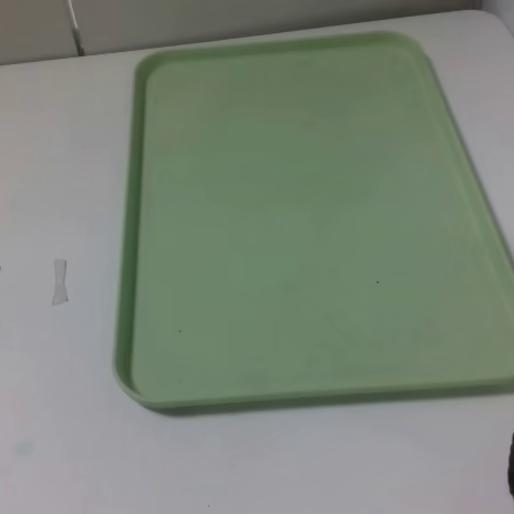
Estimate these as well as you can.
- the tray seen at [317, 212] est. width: 10.8 inches
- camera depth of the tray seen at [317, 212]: 20.6 inches
